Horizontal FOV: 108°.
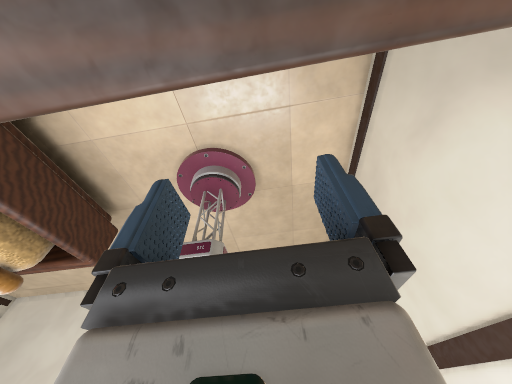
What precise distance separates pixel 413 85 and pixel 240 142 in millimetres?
844

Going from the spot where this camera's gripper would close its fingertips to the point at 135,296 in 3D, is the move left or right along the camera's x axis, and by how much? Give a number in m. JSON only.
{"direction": "left", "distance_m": 0.033}

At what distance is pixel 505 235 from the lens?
0.48m

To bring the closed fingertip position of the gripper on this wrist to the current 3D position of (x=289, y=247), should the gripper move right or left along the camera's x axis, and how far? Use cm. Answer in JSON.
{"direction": "right", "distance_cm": 1.9}

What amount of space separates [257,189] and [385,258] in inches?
55.19

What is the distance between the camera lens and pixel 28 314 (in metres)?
2.51

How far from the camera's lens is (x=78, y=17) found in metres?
0.14

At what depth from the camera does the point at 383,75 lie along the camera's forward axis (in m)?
0.84

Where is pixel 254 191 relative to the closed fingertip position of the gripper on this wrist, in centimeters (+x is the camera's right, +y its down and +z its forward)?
(-0.5, -0.2, 134.8)

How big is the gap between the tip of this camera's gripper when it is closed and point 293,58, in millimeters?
122

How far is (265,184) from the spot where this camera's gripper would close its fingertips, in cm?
130.6

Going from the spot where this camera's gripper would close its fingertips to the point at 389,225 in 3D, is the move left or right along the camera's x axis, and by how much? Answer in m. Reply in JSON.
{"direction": "right", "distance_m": 0.058}

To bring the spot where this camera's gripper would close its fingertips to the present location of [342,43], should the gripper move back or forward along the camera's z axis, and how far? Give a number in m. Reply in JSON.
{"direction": "forward", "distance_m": 0.023}

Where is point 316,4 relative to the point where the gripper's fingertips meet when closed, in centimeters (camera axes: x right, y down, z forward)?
(5.1, -13.6, 0.7)

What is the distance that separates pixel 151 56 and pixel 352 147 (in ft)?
4.31

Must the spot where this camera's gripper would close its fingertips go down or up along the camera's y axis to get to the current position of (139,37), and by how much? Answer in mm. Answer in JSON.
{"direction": "up", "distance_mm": 119}

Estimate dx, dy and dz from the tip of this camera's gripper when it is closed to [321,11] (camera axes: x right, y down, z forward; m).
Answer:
(0.056, -0.133, 0.010)

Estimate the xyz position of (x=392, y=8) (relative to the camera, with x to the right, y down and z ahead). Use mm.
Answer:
(103, -138, 141)

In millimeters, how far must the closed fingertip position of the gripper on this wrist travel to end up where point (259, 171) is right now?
1225

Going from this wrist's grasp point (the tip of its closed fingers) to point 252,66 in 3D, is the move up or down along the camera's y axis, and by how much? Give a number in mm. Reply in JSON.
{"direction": "up", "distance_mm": 107}
